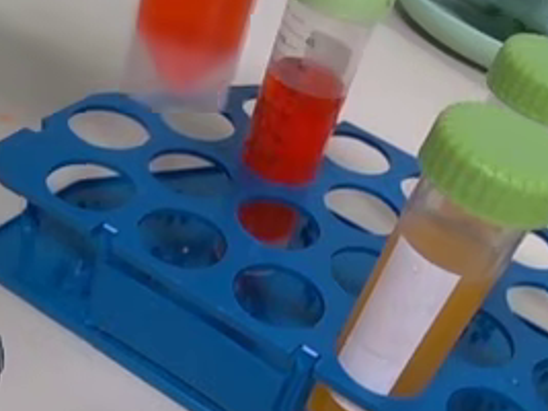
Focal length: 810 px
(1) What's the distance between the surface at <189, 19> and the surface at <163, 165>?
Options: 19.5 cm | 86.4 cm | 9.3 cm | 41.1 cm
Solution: 9.3 cm
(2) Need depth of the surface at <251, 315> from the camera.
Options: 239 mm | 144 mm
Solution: 239 mm
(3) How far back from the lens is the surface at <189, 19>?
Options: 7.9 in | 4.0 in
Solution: 7.9 in
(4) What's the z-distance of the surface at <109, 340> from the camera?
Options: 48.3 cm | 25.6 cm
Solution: 25.6 cm
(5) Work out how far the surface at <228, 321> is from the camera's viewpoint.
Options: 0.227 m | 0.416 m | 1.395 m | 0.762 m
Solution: 0.227 m
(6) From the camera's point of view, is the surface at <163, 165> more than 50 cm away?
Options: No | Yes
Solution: No
